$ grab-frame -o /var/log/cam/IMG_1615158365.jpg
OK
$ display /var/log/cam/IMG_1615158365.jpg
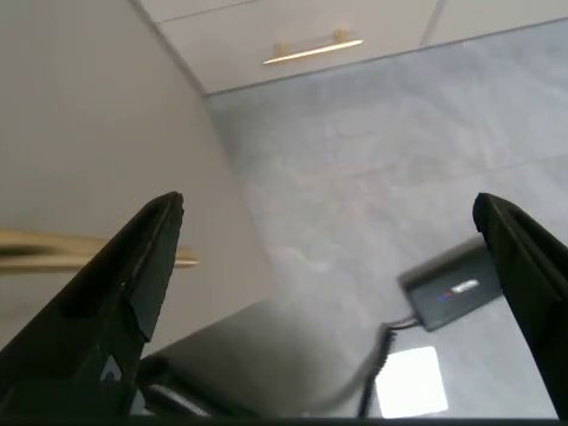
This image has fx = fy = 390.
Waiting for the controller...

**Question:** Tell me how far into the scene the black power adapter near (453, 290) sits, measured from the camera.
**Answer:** 0.712 meters.

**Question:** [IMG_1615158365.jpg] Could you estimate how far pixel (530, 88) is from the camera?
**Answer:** 0.790 meters.

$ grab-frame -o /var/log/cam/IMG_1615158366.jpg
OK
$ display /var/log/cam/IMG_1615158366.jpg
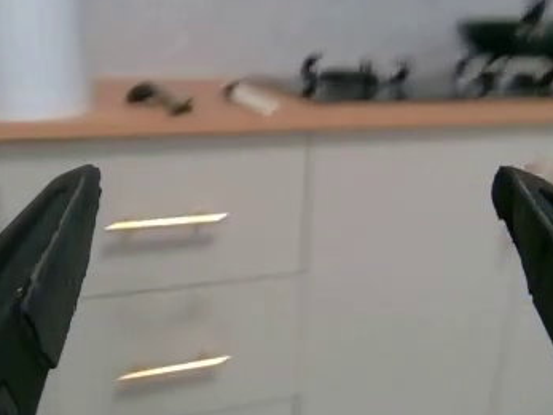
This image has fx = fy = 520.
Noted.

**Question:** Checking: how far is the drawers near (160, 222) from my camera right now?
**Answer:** 0.662 meters.

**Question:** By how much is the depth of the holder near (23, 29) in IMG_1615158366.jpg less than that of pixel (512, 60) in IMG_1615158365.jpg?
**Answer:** 0.233 meters.

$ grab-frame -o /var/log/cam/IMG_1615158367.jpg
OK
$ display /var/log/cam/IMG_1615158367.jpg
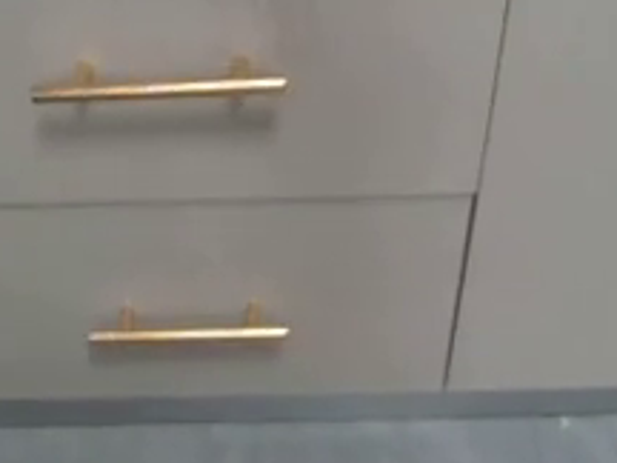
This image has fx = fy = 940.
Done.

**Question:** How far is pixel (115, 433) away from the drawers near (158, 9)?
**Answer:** 0.470 meters.

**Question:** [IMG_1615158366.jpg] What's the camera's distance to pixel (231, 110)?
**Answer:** 0.720 meters.

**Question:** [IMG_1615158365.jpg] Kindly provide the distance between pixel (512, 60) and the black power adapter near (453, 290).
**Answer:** 0.501 meters.

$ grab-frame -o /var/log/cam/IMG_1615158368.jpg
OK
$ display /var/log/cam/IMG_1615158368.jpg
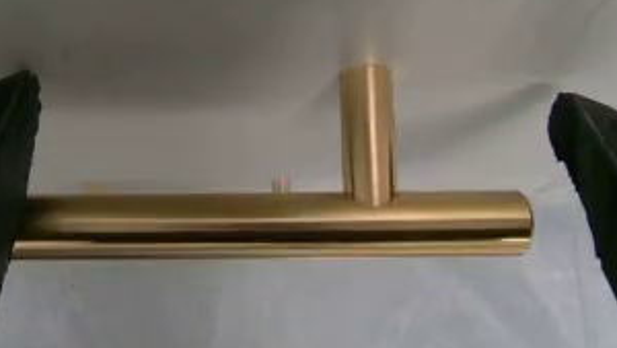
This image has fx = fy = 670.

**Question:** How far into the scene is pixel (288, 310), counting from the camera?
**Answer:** 0.542 meters.

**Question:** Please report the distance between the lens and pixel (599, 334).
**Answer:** 0.563 meters.

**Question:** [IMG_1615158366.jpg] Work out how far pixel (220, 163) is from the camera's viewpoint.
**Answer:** 0.681 meters.

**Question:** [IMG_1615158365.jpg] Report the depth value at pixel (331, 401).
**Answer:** 0.774 meters.

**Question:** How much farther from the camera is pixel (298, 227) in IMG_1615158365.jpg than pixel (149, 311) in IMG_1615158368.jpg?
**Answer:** 0.278 meters.

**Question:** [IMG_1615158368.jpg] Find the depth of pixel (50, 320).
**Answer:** 0.526 meters.

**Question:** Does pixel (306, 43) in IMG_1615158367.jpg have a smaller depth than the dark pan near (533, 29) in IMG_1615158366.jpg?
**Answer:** Yes.

